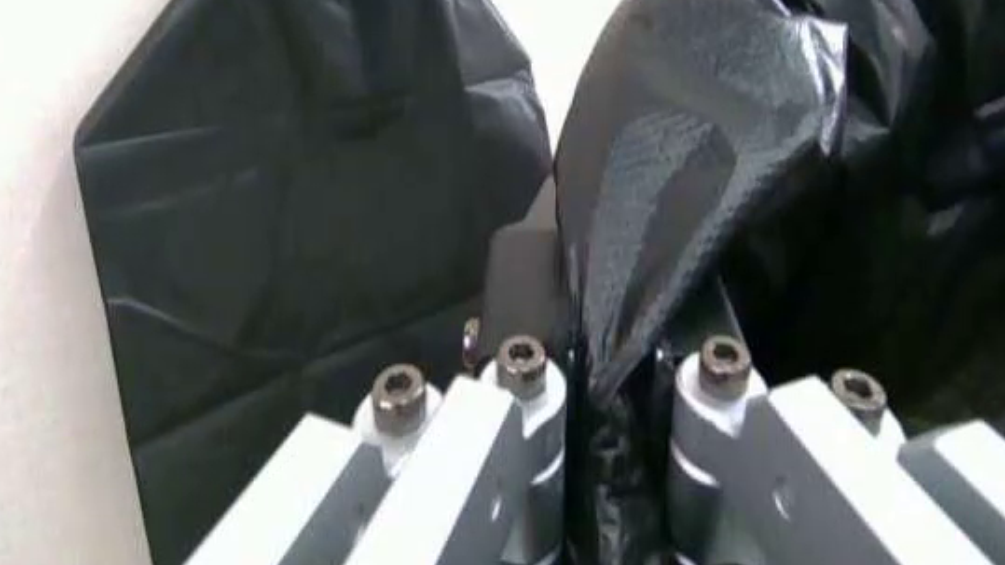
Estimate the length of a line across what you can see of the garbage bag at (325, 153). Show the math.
Real size ≈ 29.9 cm
Opposite edges: (84, 199), (542, 112)
Size in pixels = sqrt((542 - 84)^2 + (199 - 112)^2) = 466 px
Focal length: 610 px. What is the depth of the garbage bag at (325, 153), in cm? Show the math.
Depth = focal length * real size / size in pixels = 610 * 29.9 / 466 = 39.1 cm
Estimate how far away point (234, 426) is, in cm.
35.6
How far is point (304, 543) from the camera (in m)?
0.067
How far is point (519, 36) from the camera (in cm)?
48.4
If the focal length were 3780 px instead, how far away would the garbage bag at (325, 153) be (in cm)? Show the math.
Depth = focal length * real size / size in pixels = 3780 * 29.9 / 466 = 242.5 cm
